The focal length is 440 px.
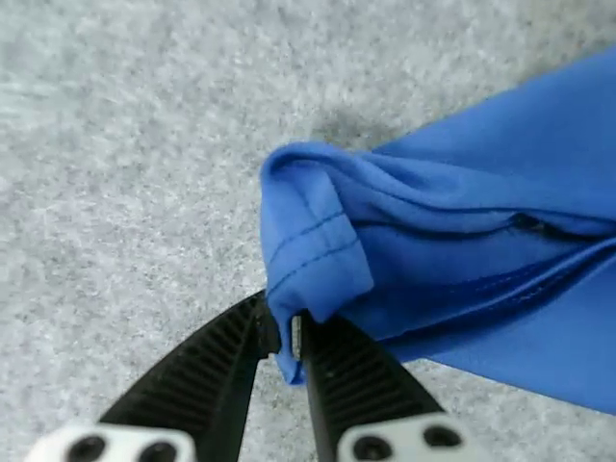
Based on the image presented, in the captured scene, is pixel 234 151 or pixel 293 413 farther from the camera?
pixel 293 413

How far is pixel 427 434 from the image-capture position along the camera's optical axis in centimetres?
7.5

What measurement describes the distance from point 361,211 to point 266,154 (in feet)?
0.11

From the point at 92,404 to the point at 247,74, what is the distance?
131 millimetres

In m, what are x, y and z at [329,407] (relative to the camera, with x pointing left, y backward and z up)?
(-0.006, -0.086, -0.036)

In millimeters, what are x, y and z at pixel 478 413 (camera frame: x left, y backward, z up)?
(-63, -153, -65)

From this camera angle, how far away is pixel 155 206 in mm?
135

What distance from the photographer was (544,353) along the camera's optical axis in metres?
0.13

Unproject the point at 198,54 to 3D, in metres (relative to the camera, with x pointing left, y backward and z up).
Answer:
(0.027, -0.120, 0.047)

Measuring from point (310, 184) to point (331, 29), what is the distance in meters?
0.04

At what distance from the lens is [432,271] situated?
12.7cm

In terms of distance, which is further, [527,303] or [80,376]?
[80,376]

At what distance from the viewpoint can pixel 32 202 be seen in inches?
5.42

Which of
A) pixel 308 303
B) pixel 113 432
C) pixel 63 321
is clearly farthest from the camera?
pixel 63 321

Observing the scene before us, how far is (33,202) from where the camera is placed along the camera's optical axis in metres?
0.14

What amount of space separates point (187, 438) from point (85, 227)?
3.51 inches

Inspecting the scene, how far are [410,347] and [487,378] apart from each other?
3.8 cm

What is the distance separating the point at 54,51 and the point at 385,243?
0.11 metres

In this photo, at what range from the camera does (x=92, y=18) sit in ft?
0.39

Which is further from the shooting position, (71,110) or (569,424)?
(569,424)

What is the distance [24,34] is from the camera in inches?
4.79

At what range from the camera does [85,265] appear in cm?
14.4

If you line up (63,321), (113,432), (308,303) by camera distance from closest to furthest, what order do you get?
(113,432), (308,303), (63,321)
